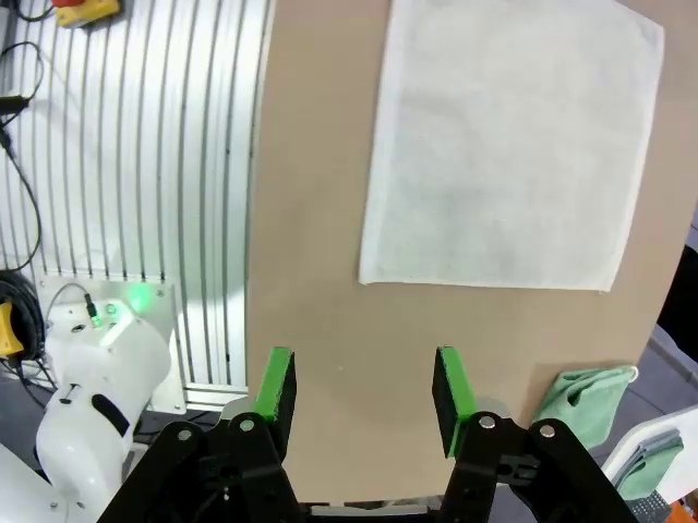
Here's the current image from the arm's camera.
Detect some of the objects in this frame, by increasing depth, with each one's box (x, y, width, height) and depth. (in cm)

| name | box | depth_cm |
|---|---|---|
| white cloth | [360, 0, 304, 290] | 35.2 |
| green cloth | [534, 366, 102, 83] | 50.0 |
| green cloth | [617, 437, 67, 63] | 62.5 |

